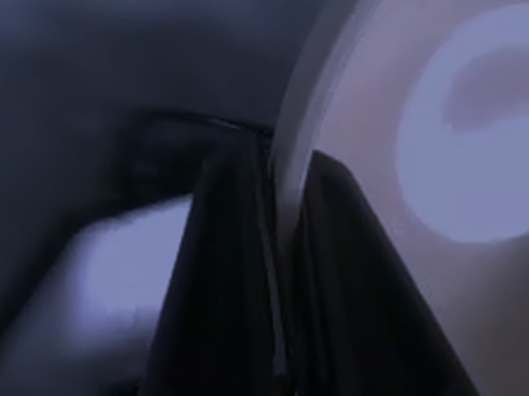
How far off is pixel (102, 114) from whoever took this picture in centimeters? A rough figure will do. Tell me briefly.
65 centimeters or so.
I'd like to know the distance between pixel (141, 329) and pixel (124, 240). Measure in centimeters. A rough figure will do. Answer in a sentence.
The distance is about 6 centimeters.
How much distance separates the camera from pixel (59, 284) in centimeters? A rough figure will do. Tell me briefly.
Estimated at 44 centimeters.
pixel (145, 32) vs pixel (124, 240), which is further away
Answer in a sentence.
The more distant is pixel (145, 32).
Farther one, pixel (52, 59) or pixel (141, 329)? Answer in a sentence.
My answer is pixel (52, 59).
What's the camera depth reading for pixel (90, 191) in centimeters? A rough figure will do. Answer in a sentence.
The camera is 67 centimeters from pixel (90, 191).
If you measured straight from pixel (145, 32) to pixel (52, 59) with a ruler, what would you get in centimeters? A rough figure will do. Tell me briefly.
Somewhere around 8 centimeters.
